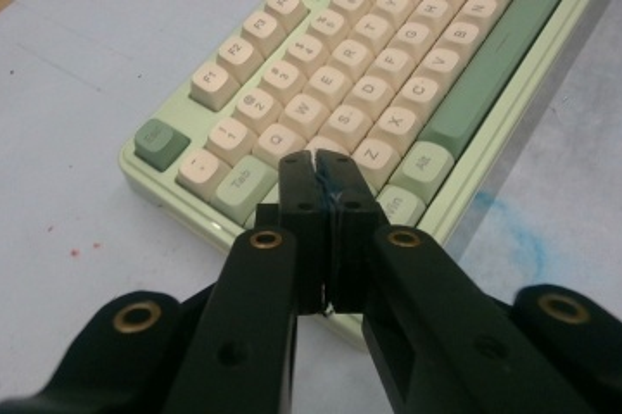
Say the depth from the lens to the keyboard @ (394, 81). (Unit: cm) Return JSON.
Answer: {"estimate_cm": 16.5}
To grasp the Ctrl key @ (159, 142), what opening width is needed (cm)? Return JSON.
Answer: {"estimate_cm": 1.9}
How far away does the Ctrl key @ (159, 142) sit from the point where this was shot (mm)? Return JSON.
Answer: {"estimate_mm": 161}
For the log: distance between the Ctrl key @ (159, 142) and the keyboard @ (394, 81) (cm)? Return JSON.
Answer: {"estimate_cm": 10.6}
